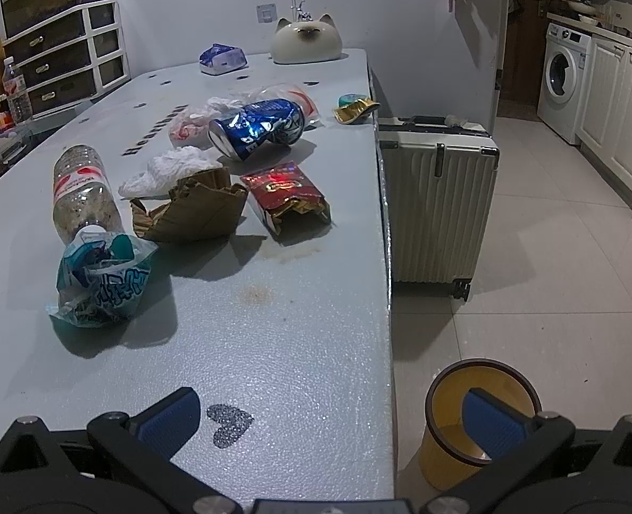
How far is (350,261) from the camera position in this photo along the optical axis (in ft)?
0.969

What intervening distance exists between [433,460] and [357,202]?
0.664 meters

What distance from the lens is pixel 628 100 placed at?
61.22 inches

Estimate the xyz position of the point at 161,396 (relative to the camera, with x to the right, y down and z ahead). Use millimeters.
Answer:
(-92, 80, 212)

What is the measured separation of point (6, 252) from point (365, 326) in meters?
0.421

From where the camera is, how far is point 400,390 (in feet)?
3.375

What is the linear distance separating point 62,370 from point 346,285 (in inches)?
8.41

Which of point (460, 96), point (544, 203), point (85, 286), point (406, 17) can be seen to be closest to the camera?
point (85, 286)

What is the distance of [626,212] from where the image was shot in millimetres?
1664

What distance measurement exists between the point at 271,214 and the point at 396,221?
86.2cm

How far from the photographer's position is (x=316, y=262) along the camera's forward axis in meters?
0.297

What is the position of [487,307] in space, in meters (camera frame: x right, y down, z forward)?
(0.574, 0.161, 1.236)

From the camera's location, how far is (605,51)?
5.438 feet

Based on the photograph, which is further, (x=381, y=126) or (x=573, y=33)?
(x=573, y=33)

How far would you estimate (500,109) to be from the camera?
2.808m

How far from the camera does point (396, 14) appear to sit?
95.5 centimetres

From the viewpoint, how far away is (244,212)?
36.3cm

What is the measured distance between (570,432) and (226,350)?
0.201 metres

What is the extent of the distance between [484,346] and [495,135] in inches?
72.93

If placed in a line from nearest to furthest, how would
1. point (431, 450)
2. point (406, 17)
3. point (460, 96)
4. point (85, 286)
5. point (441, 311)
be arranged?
point (85, 286) → point (431, 450) → point (406, 17) → point (460, 96) → point (441, 311)

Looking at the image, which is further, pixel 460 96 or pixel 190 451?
pixel 460 96

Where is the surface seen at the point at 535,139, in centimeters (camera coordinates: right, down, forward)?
(152.0, -86.6, 239.6)

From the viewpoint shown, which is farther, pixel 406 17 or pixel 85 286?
pixel 406 17
